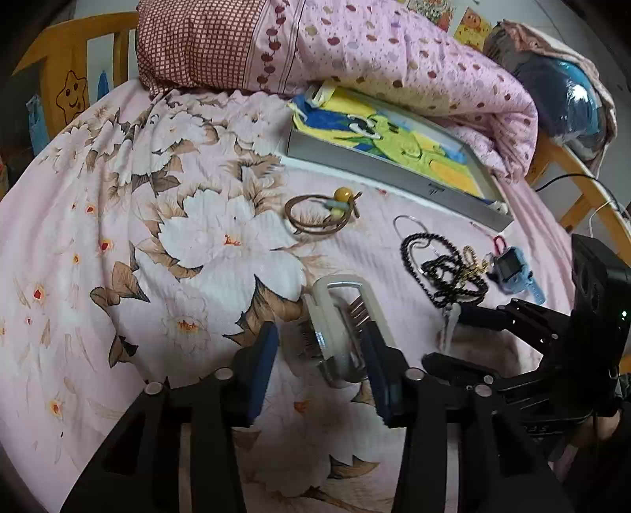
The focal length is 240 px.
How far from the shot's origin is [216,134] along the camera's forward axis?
24.1 cm

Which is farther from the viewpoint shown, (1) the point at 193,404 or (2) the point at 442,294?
(2) the point at 442,294

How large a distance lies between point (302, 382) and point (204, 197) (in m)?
0.162

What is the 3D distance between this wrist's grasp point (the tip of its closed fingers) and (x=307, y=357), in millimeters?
19

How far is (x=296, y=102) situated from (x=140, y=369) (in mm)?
308

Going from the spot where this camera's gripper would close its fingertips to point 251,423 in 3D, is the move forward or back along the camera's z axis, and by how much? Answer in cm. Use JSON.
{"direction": "back", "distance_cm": 6.6}

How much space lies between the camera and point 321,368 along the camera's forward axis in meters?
0.131

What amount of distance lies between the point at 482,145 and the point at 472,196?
0.318 metres

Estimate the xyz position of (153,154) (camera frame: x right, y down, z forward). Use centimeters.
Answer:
(-17.4, -11.8, 19.4)

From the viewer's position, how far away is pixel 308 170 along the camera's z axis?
0.803ft

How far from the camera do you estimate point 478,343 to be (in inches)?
6.73

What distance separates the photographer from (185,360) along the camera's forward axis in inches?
4.45

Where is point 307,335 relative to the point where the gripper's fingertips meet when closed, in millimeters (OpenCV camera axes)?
(-5, 7, 10)

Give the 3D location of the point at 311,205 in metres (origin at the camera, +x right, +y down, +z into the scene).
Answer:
(-0.005, -0.054, 0.212)

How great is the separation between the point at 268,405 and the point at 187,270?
0.322ft

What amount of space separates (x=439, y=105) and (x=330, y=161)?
0.316m

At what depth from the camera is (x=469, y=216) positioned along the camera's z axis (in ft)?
0.940

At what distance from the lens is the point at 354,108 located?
0.371 meters

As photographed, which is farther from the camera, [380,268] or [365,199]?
[365,199]

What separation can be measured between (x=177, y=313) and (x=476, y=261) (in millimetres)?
296

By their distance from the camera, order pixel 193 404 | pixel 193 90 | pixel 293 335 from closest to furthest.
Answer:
1. pixel 193 404
2. pixel 293 335
3. pixel 193 90

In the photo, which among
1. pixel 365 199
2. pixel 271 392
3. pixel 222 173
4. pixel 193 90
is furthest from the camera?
pixel 193 90

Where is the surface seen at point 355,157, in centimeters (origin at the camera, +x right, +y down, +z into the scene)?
(4.3, -12.0, 24.5)

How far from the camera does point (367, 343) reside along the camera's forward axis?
4.00 inches

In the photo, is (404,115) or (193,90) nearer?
(193,90)

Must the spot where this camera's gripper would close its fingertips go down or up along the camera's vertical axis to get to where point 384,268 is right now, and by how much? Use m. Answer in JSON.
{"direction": "up", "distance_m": 0.033}

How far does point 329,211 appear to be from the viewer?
214 millimetres
